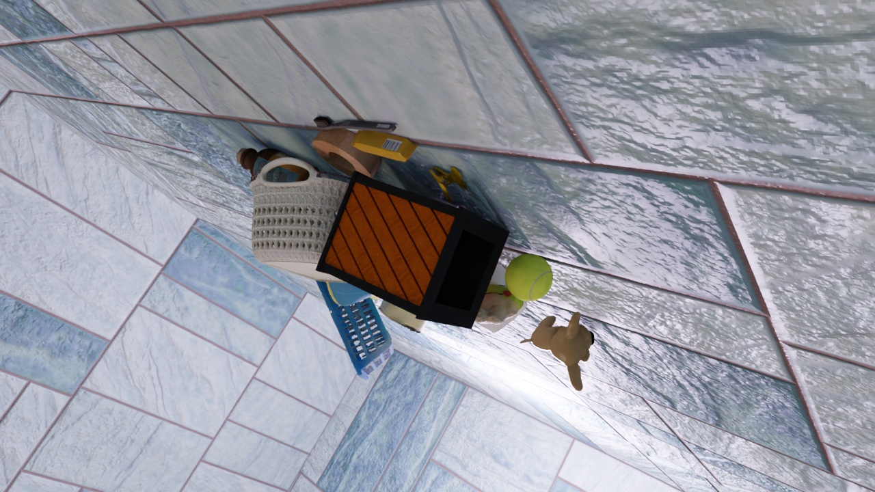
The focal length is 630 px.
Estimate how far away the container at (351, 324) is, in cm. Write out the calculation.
Edges: (324, 281), (367, 378)
Physical size ~ 22.5 cm
Apparent size = sqrt((367 - 324)**2 + (378 - 281)**2) = 106 px
Distance from the camera = focal length * physical size / apparent size = 630 * 22.5 / 106 = 133.7 cm
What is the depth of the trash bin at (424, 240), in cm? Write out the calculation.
Edges: (333, 222), (489, 282)
Physical size ~ 22.1 cm
Apparent size = sqrt((489 - 333)**2 + (282 - 222)**2) = 167 px
Distance from the camera = focal length * physical size / apparent size = 630 * 22.1 / 167 = 83.4 cm
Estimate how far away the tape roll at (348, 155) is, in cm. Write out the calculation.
Edges: (319, 130), (375, 174)
Physical size ~ 9.7 cm
Apparent size = sqrt((375 - 319)**2 + (174 - 130)**2) = 71 px
Distance from the camera = focal length * physical size / apparent size = 630 * 9.7 / 71 = 86.1 cm
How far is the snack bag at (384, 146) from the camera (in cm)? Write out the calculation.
Edges: (354, 137), (413, 152)
Physical size ~ 7.4 cm
Apparent size = sqrt((413 - 354)**2 + (152 - 137)**2) = 61 px
Distance from the camera = focal length * physical size / apparent size = 630 * 7.4 / 61 = 76.4 cm
